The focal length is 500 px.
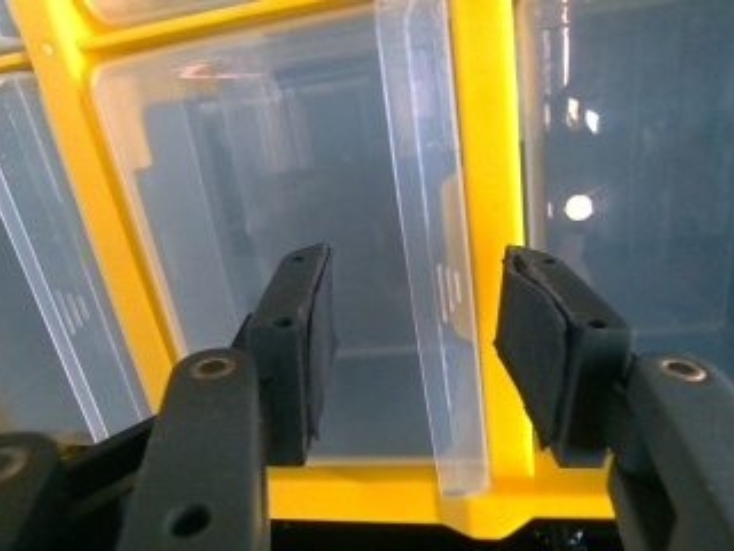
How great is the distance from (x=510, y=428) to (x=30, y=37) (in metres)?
0.145

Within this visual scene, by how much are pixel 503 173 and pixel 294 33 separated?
0.056 m

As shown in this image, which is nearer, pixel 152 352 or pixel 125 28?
pixel 125 28

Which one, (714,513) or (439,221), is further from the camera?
(439,221)

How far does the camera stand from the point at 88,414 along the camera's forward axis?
5.55 inches

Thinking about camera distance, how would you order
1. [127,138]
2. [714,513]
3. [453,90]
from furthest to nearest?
[127,138] → [453,90] → [714,513]

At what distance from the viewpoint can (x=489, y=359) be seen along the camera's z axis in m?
0.119

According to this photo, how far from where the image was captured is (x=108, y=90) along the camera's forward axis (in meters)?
0.117

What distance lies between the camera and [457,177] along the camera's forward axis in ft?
0.344

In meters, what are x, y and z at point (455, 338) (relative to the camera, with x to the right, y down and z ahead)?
(0.020, 0.015, 0.115)

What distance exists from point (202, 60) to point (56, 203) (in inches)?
2.03

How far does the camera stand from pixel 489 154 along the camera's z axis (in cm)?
10.2

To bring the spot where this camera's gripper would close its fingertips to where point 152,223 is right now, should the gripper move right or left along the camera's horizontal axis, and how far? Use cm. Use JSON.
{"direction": "left", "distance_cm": 6.6}

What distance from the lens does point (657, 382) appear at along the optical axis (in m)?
0.066

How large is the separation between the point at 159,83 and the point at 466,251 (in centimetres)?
8.1

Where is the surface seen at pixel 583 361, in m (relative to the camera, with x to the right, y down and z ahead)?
(0.032, 0.013, 0.074)

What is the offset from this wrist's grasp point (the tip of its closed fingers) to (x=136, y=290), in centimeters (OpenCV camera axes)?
(-7.1, -0.5, 1.9)

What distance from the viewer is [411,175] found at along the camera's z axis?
106mm

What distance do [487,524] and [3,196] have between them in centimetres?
14.7

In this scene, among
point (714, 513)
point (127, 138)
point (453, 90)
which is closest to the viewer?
point (714, 513)

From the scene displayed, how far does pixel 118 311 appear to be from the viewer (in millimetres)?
134

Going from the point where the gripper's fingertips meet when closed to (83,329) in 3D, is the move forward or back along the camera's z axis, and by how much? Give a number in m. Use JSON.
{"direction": "forward", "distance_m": 0.022}

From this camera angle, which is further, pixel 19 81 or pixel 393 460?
pixel 393 460

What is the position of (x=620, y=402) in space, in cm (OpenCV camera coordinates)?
(3.7, 1.9, 7.2)

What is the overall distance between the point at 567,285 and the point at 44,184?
12.2 cm

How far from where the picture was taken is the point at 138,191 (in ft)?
0.409

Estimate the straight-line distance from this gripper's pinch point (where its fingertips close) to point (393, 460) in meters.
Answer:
0.052
